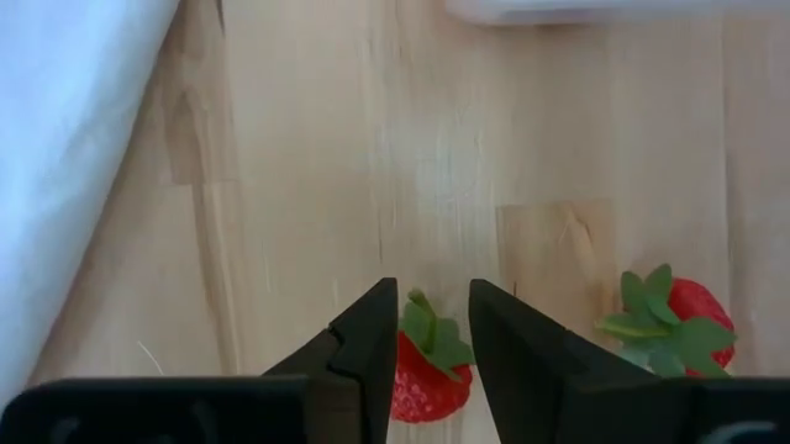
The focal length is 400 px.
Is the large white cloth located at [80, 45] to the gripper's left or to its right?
Left.
